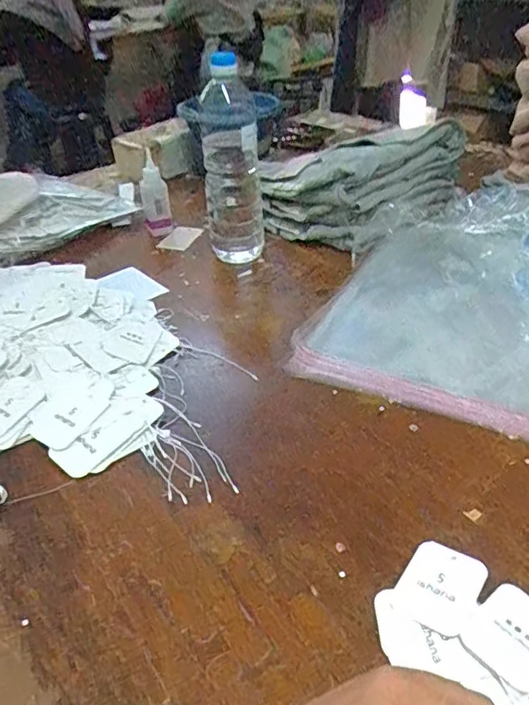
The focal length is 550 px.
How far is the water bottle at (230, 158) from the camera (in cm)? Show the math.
Opposite edges: (223, 51), (238, 265)
Real size ≈ 29.9 cm
Size in the image = √((238 - 223)² + (265 - 51)²) = 215 px
Depth = focal length × real size / size in the image = 550 × 29.9 / 215 = 76.5 cm
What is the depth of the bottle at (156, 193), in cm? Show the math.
Opposite edges: (146, 147), (161, 237)
Real size ≈ 14.7 cm
Size in the image = √((161 - 146)² + (237 - 147)²) = 91 px
Depth = focal length × real size / size in the image = 550 × 14.7 / 91 = 88.8 cm
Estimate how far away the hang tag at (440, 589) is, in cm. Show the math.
Opposite edges: (462, 553), (422, 624)
Real size ≈ 5.8 cm
Size in the image = √((462 - 422)² + (624 - 553)²) = 81 px
Depth = focal length × real size / size in the image = 550 × 5.8 / 81 = 39.4 cm
